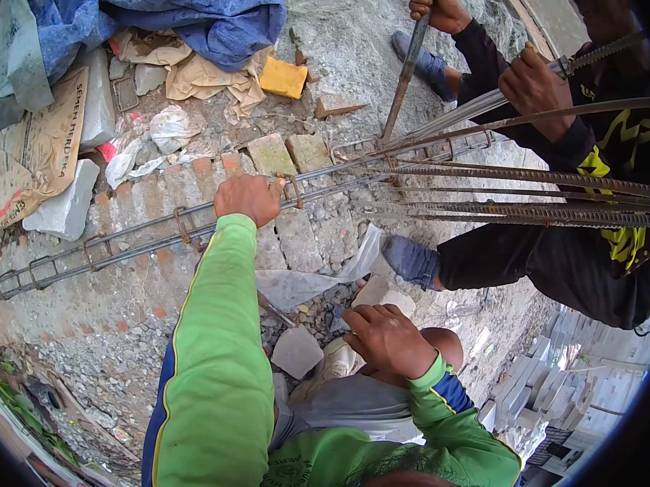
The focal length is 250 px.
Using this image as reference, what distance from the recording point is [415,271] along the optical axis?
653mm

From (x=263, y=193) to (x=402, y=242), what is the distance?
1.329 feet

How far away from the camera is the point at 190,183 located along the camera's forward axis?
459mm

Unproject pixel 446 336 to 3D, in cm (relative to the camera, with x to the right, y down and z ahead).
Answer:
(22.7, 18.0, 40.3)

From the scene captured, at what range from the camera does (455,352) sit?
1.244 feet

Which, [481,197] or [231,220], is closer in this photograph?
[231,220]

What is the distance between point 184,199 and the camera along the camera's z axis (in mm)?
458

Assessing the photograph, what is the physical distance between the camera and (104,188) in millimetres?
408

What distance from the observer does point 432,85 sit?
1.946 feet

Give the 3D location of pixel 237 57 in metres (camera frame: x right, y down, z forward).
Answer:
(-0.194, -0.416, 0.420)

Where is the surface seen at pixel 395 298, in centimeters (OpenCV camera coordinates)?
(18.5, 14.6, 62.5)

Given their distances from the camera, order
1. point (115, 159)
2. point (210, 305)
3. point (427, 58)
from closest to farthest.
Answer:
point (210, 305) → point (115, 159) → point (427, 58)

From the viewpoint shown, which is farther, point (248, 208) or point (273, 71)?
point (273, 71)

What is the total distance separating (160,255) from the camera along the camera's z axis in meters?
0.453

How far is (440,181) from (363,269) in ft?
1.144

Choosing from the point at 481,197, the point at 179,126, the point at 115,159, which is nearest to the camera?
the point at 115,159

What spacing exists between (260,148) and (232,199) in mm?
186

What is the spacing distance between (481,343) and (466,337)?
0.153 m

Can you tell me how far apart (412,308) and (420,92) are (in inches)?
25.08

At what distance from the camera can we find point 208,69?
17.53 inches

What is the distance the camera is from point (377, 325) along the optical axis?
34.0 centimetres

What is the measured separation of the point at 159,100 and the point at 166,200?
27.1cm

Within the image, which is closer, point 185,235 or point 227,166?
point 185,235
